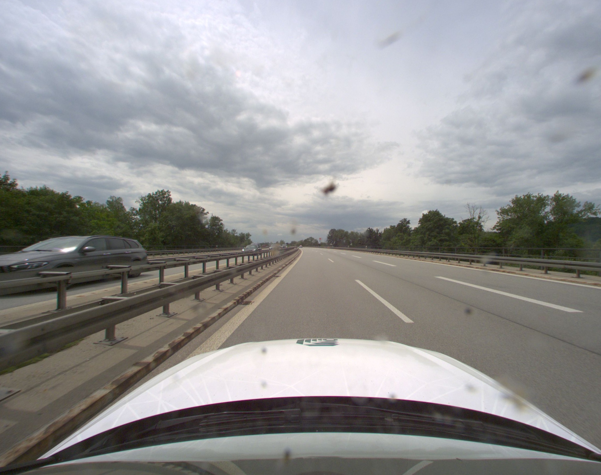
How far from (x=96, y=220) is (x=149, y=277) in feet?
119

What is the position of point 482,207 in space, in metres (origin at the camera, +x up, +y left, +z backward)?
(5.30, -32.62, -43.66)

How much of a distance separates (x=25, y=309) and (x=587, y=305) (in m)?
11.0

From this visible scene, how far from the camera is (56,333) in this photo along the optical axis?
2596 mm

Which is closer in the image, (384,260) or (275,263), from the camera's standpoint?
(275,263)

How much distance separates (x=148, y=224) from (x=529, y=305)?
72.1 m

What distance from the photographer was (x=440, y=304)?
5.79 m

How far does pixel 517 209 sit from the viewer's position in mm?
56813

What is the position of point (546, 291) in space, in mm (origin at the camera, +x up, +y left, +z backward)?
(-1551, -7135, -6895)

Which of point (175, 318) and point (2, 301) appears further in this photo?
point (2, 301)

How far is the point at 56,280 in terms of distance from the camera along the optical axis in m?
4.34

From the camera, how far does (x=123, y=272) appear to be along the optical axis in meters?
5.66

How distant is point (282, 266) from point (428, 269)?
8.89 metres

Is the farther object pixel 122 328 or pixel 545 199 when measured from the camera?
pixel 545 199

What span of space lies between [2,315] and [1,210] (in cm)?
3261

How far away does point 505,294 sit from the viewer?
672 centimetres

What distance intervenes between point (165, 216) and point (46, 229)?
1276 inches

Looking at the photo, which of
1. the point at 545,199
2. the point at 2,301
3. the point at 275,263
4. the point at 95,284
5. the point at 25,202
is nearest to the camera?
the point at 2,301

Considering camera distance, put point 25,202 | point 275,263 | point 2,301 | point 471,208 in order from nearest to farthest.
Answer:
point 2,301, point 275,263, point 25,202, point 471,208

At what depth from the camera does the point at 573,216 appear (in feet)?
165

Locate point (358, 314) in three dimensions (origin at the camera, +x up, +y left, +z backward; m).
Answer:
(-1.59, -1.23, -5.21)

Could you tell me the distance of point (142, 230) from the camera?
218 feet

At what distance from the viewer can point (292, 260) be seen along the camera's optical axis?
969 inches
